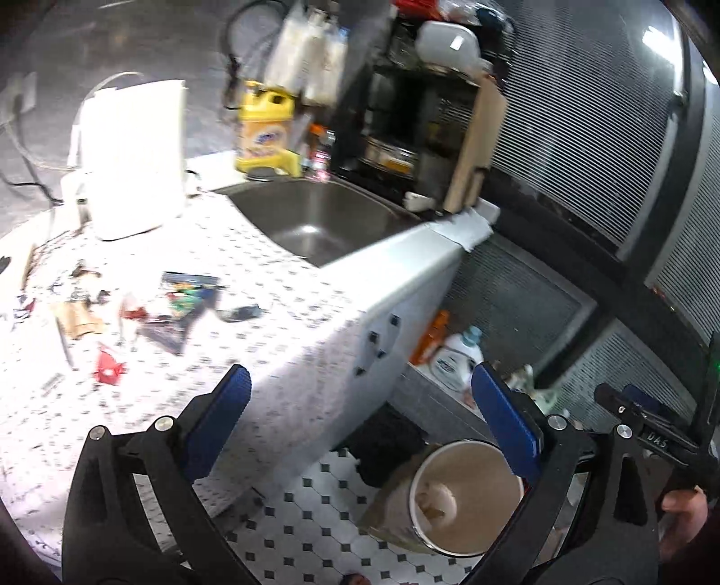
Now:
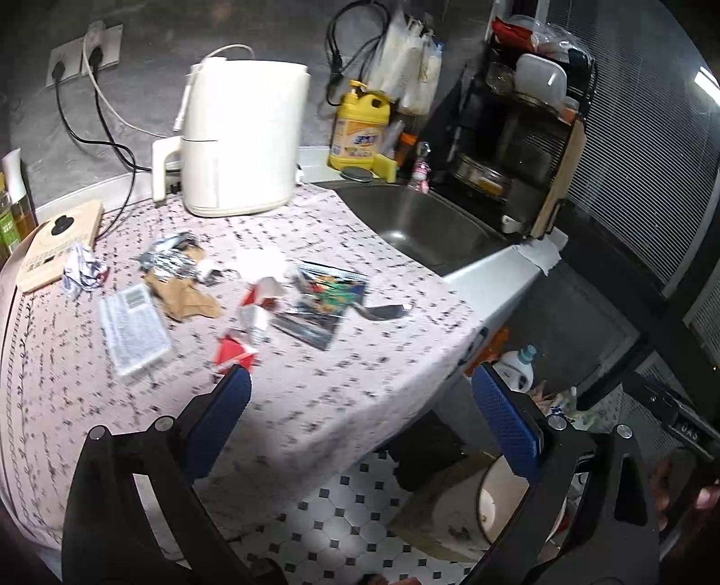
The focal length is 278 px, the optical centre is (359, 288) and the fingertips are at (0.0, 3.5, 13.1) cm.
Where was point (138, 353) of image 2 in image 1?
[46, 371]
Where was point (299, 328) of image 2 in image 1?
[157, 336]
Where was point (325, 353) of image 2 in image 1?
[180, 358]
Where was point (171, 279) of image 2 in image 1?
[63, 303]
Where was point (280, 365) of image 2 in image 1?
[141, 372]
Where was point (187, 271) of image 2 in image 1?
[77, 294]
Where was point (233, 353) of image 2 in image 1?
[107, 364]
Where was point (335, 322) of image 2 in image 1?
[187, 328]
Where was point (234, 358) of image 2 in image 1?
[108, 368]
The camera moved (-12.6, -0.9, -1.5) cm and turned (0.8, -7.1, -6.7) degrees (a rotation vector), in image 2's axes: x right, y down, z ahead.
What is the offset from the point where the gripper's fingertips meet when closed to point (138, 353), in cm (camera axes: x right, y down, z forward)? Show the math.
Same point in image 1: (46, 371)
Lens distortion: too large to triangulate
Depth by eye ≈ 18.2 cm
Right of the camera ≈ -19.6 cm
Down from the camera ≈ 5.8 cm
From the fingertips = (right, down, depth) - fingertips = (-19.6, 5.8, 18.2) - (0.0, 3.5, 13.1) = (-19.6, 2.3, 5.1) cm
Between the fingers? no
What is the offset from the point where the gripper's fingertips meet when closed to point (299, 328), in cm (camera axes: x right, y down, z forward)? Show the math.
Same point in image 1: (157, 336)
Lens distortion: too large to triangulate
Depth by eye ≈ 27.4 cm
Right of the camera ≈ -6.1 cm
Down from the camera ≈ 4.1 cm
From the fingertips = (right, down, depth) - fingertips = (-6.1, 4.1, 27.4) - (0.0, 3.5, 13.1) = (-6.1, 0.6, 14.3) cm
Between the fingers? no
